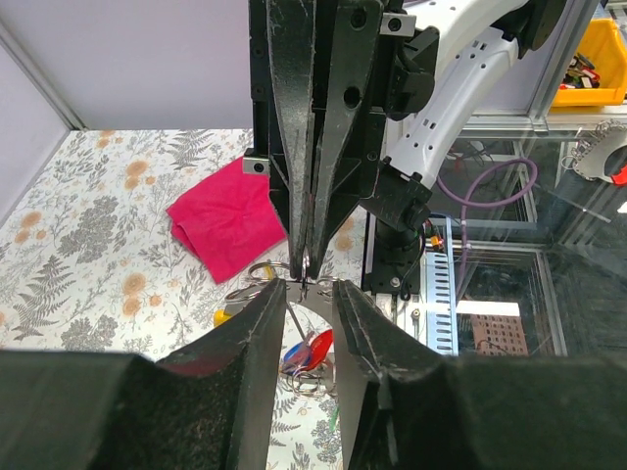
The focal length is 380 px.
measured depth of the surface at (x=459, y=234): 59.9cm.
camera range to the surface at (x=565, y=173): 64.0cm.
straight-line distance the surface at (x=121, y=284) to the surface at (x=459, y=234): 55.2cm.
measured depth of the surface at (x=558, y=315): 50.8cm.
